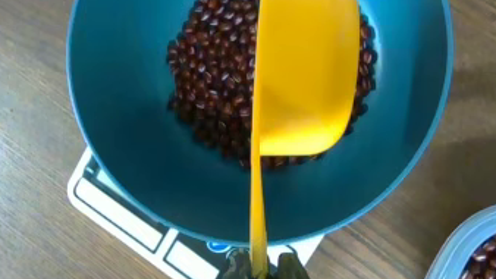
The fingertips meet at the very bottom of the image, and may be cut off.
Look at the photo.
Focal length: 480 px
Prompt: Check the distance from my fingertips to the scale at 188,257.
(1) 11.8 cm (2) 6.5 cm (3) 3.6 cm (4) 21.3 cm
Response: (4) 21.3 cm

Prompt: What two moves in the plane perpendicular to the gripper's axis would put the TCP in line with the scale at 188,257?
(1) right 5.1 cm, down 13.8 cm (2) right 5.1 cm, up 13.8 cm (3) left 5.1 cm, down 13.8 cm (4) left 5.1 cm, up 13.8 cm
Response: (3) left 5.1 cm, down 13.8 cm

